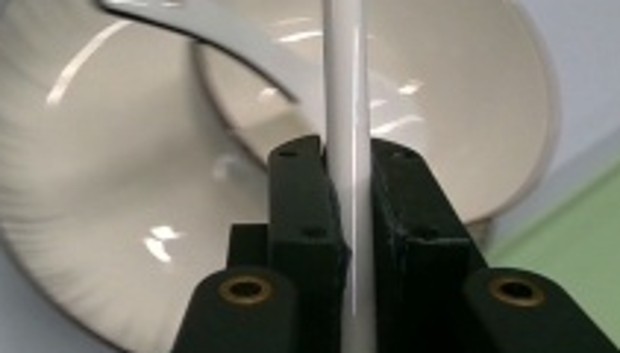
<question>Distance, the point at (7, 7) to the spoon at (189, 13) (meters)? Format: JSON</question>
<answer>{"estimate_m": 0.084}</answer>
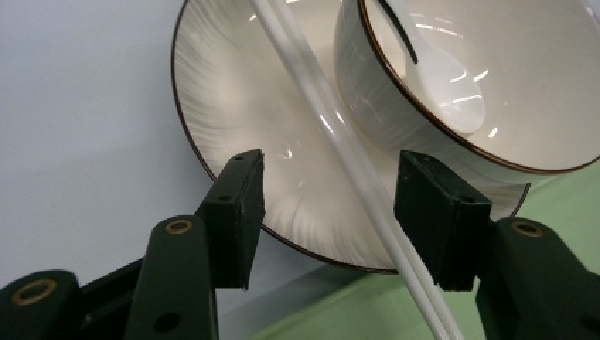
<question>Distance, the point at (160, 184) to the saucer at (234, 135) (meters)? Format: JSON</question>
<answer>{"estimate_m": 0.040}</answer>
